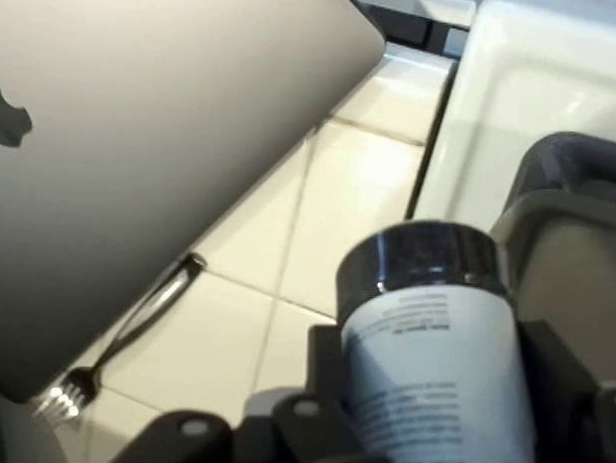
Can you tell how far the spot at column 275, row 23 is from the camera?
36.8 cm
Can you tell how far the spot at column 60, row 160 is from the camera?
41.9 cm
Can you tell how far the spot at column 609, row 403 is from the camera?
12.5 cm
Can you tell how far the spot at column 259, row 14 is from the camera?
36.7 cm
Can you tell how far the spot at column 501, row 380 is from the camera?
14.6 cm
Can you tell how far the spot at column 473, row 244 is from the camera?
16.7 cm
